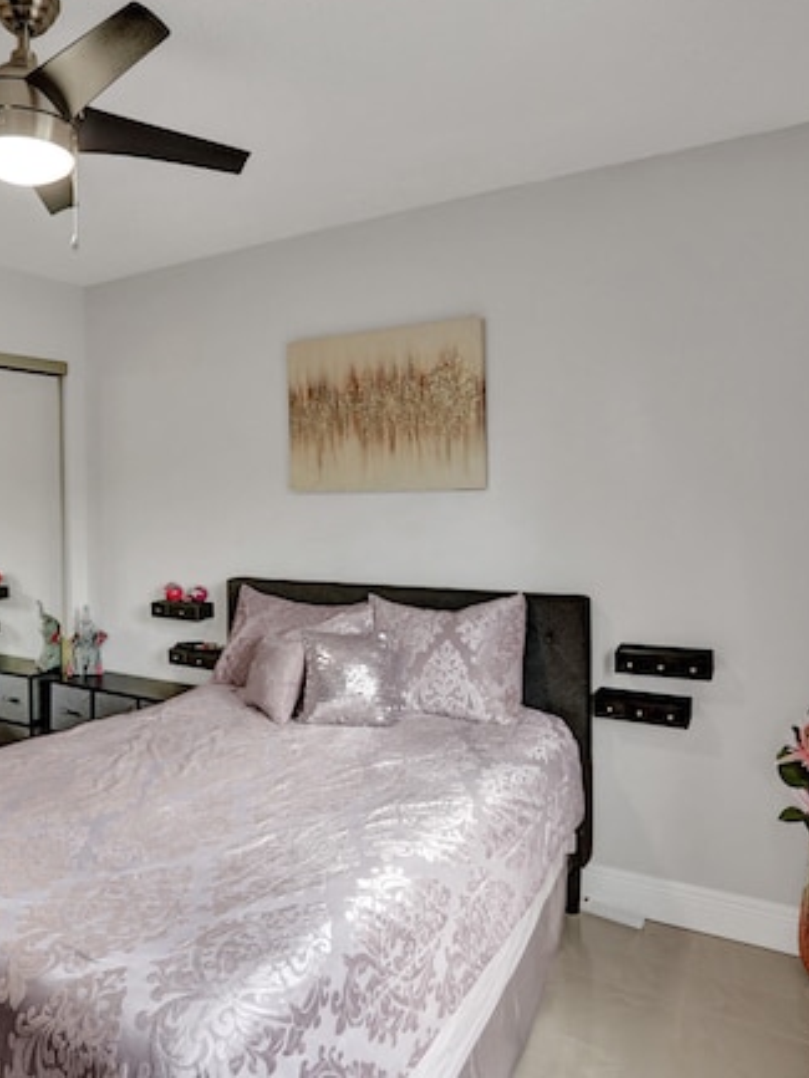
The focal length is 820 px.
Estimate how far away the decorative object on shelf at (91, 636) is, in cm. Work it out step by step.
Endpoints: (87, 606), (78, 675)
Real size ~ 35.1 cm
Apparent size = sqrt((87 - 78)**2 + (675 - 606)**2) = 70 px
Distance = focal length * real size / apparent size = 820 * 35.1 / 70 = 411.2 cm
